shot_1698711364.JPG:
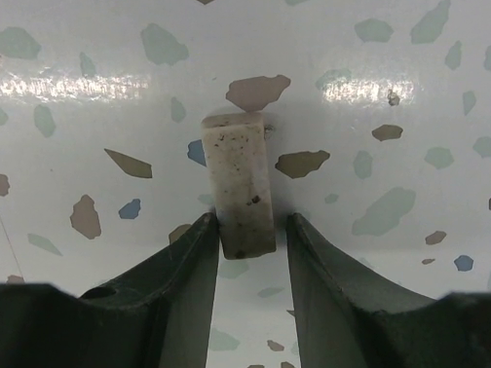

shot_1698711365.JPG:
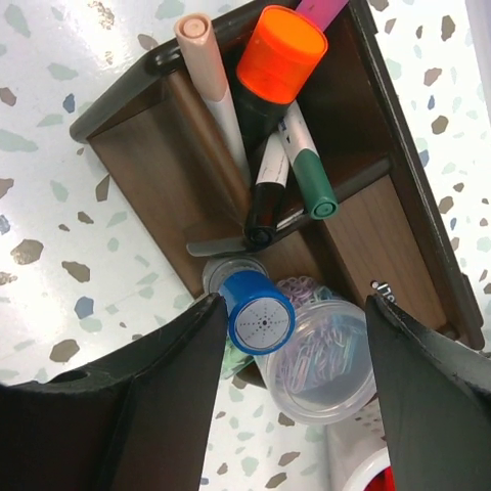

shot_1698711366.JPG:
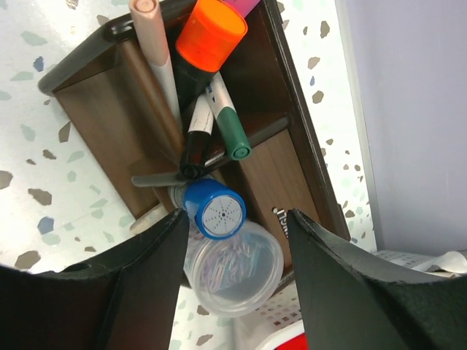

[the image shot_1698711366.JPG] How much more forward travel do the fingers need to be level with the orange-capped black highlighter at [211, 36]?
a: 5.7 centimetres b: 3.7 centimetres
a: 5.7 centimetres
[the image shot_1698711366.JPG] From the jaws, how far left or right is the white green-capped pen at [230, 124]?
Left 0.4 centimetres.
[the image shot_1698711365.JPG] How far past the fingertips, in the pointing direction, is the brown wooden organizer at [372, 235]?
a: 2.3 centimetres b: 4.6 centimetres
b: 4.6 centimetres
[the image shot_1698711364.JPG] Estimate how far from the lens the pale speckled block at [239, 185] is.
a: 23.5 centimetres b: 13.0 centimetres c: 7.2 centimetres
b: 13.0 centimetres
